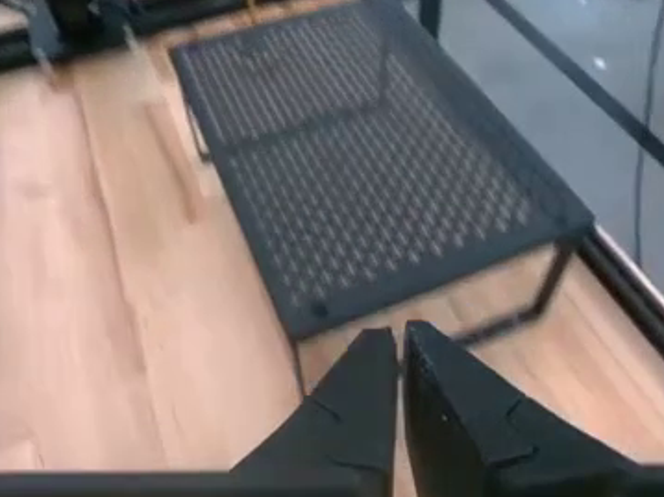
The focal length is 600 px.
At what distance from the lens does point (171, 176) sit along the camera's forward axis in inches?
24.59

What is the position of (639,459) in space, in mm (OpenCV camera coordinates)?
(224, 153, 431)

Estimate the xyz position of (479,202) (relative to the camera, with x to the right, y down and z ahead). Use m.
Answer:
(0.101, -0.031, 0.406)

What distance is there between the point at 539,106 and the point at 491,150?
166.1cm

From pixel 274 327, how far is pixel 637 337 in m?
0.301

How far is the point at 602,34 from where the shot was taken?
216.7cm

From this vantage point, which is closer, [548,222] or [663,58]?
[548,222]

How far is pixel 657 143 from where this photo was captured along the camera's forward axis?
1816 millimetres

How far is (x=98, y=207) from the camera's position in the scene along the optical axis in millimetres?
602

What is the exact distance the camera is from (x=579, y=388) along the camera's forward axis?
46.5 centimetres

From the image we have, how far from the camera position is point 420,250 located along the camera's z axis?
1.255 feet

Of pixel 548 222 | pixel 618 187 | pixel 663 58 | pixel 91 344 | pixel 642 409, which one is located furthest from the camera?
pixel 663 58

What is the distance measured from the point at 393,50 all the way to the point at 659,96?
5.886 ft

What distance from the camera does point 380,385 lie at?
77mm

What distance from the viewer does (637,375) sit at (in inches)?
18.43

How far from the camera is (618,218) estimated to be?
1.643 metres

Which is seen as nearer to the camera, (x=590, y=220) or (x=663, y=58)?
(x=590, y=220)

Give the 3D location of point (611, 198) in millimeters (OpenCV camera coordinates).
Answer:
(798, -143, 1692)

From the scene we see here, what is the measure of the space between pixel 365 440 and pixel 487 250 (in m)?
0.332

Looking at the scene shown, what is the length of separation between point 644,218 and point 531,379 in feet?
4.518

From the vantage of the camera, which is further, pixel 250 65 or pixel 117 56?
pixel 117 56

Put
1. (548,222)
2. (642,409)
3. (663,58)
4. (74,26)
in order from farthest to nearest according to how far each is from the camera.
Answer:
1. (663,58)
2. (74,26)
3. (642,409)
4. (548,222)

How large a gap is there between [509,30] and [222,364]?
2088mm
